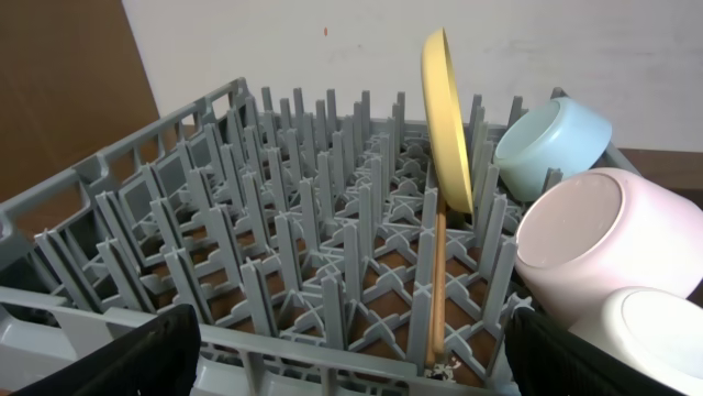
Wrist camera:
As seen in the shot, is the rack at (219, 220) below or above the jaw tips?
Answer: In the shot, the rack at (219, 220) is above the jaw tips.
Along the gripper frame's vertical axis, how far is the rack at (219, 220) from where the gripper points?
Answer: It's 6.4 centimeters down in the gripper's frame.
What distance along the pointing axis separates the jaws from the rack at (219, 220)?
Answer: Looks like 16.9 centimeters.
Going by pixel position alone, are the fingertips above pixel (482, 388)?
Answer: Yes.
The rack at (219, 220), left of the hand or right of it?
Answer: Going by the photo, left.
